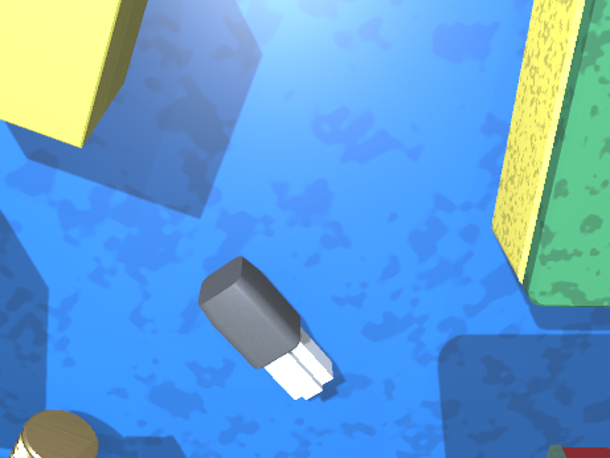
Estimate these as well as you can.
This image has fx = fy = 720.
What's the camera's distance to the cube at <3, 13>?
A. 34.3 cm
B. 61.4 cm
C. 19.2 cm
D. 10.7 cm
D
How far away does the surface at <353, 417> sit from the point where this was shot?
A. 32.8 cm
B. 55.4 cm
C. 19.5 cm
C
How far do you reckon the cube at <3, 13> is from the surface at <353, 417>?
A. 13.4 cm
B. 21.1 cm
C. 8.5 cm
A
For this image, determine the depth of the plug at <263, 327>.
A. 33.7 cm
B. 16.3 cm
B
